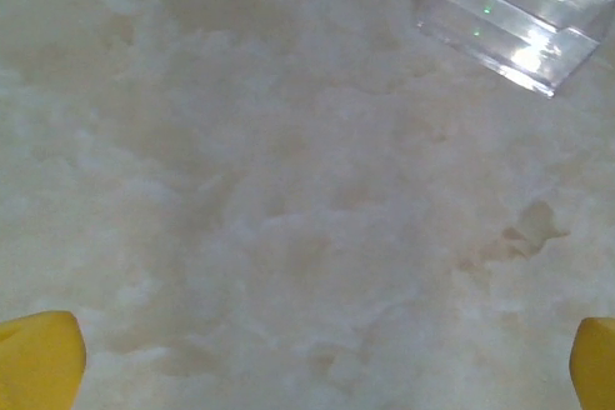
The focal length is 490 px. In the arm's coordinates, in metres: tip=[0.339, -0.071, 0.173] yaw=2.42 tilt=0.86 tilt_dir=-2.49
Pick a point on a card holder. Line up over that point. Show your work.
Card holder: at (531, 1)
Spot straight below the gripper: (249, 351)
Offset right in the picture ≈ 0.164 m
Offset up in the picture ≈ 0.212 m
Picture right, in the arm's axes = (cos(yaw), sin(yaw)) = (cos(2.42), sin(2.42)) = (-0.751, 0.661)
Picture up, in the arm's axes = (-sin(yaw), cos(yaw)) = (-0.661, -0.751)
Move = offset right × picture right + offset up × picture up = 0.164 × (-0.751, 0.661) + 0.212 × (-0.661, -0.751) = (-0.263, -0.051) m
Target = tip + move = (0.339, -0.071) + (-0.263, -0.051) = (0.076, -0.122) m
Length of the move = √((-0.263)² + (-0.051)²) = 0.268 m
Already lined up (within 0.02 m)? 0.268 ≥ 0.02, so no
